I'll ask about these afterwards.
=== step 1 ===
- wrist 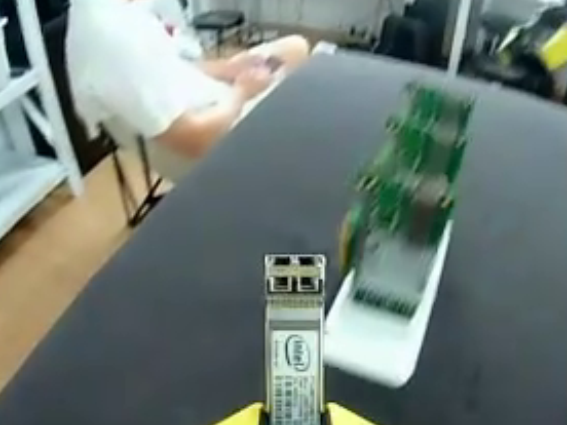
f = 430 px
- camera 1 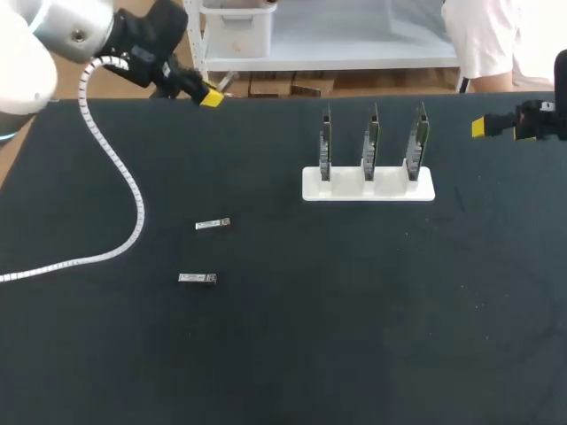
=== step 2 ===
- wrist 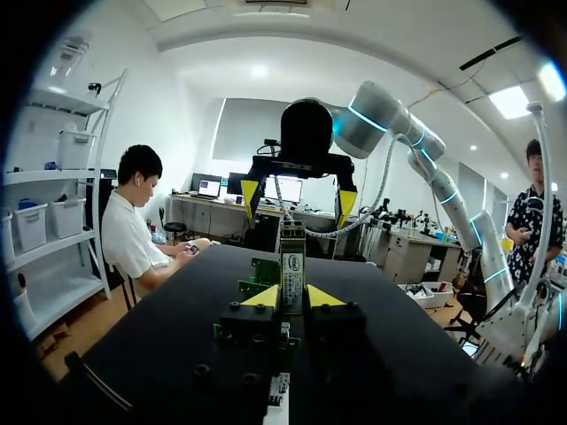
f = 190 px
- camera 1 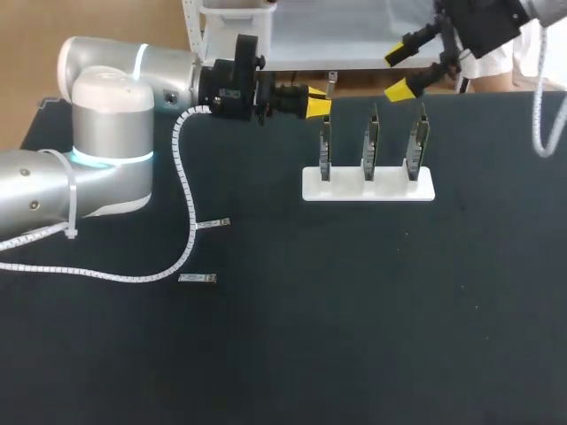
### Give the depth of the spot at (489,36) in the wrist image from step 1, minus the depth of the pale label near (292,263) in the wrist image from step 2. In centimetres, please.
203.4 centimeters

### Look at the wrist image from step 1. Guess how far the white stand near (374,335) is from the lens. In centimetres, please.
about 33.7 centimeters

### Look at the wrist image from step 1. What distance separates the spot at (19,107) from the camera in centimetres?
about 161.0 centimeters

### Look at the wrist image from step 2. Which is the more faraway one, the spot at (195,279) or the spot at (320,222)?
the spot at (320,222)

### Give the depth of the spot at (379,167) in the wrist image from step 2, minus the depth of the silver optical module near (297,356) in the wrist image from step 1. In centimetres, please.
286.9 centimeters

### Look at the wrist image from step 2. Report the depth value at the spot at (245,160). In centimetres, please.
about 297.5 centimeters

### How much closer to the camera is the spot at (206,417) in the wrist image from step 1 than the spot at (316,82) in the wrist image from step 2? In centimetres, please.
186.9 centimeters

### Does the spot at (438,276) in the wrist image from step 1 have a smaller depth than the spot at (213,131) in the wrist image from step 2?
yes

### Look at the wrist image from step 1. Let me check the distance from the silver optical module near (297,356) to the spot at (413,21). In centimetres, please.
about 246.2 centimeters

